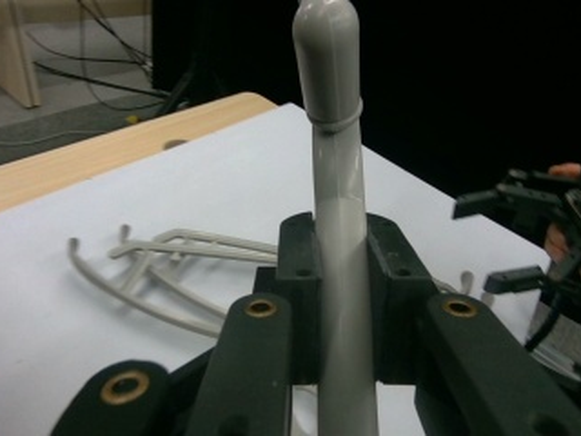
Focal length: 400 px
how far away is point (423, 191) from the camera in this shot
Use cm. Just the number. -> 62
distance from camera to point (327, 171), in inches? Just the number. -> 4
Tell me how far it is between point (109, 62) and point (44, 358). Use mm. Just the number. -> 1970
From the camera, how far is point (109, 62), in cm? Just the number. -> 194
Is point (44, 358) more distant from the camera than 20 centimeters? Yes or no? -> yes
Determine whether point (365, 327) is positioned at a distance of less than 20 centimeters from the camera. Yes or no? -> yes
